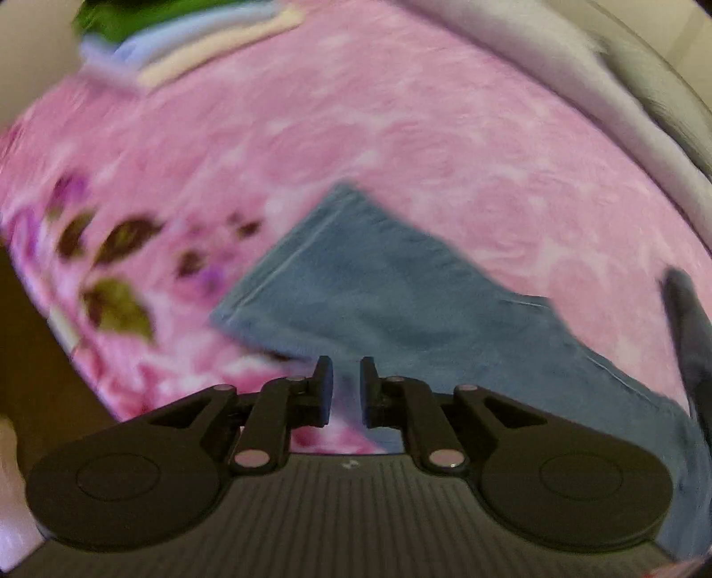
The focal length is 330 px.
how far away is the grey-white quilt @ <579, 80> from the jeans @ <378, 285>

about 65.6 cm

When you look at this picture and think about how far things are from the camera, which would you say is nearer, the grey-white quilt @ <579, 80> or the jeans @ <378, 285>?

the jeans

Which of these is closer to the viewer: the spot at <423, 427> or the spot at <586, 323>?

the spot at <423, 427>

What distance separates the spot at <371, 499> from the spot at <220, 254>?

about 21.9 cm

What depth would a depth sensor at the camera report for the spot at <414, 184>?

about 31.4 cm

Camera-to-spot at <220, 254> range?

about 23.4 cm

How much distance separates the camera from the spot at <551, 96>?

about 50.8 cm

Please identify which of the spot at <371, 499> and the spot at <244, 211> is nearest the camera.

the spot at <371, 499>

